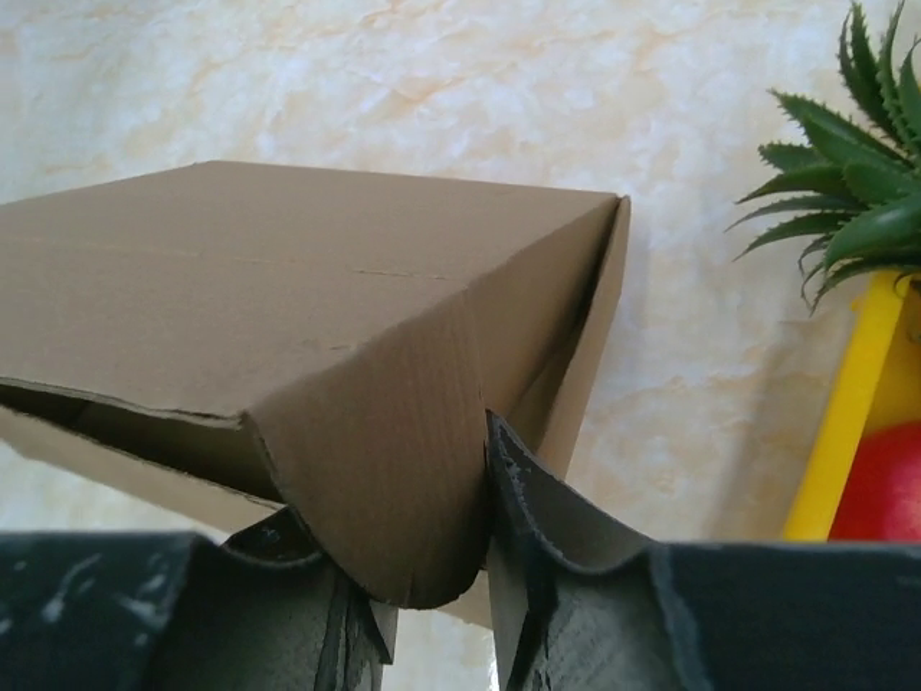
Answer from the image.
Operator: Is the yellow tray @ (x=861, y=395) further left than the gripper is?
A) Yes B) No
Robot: B
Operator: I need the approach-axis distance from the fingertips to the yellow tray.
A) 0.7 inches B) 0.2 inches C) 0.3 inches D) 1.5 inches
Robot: D
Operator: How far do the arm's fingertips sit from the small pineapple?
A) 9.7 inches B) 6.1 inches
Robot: B
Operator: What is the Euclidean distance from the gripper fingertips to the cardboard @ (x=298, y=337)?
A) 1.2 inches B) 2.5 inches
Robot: B
